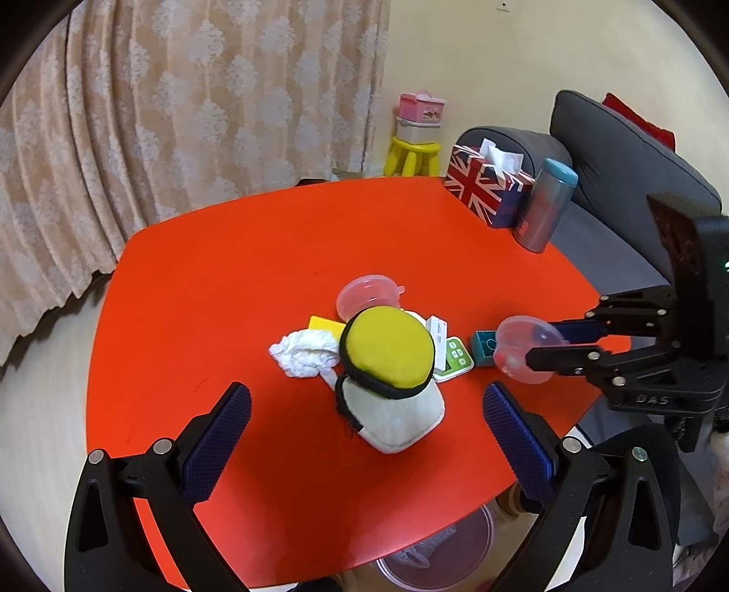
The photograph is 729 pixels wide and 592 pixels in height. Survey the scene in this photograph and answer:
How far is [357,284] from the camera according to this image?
0.24 meters

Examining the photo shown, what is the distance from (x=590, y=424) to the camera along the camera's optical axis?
24.22 inches

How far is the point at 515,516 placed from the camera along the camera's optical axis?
47.9cm

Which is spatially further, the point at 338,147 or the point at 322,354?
the point at 338,147

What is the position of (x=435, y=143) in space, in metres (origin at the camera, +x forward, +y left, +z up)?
(1.368, -0.386, 0.943)

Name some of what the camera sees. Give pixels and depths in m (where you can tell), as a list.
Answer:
- crumpled white tissue [305, 353]: 0.226 m
- Union Jack tissue box [483, 191]: 0.428 m
- clear round bin [438, 556]
- blue lid [560, 172]: 0.305 m

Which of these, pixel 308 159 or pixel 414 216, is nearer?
pixel 414 216

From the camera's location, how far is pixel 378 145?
1.37 meters

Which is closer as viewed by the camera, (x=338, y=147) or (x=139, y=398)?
(x=139, y=398)

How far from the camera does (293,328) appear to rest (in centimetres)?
27.1

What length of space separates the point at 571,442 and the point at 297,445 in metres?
0.19

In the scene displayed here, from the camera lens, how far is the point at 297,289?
30.6 cm

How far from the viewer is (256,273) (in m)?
0.32

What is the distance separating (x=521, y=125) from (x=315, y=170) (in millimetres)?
1091

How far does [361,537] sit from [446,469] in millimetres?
86

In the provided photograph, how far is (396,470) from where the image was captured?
191 mm

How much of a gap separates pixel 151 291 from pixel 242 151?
0.90 metres

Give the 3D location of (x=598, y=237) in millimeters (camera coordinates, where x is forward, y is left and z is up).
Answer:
(617, -698, 217)
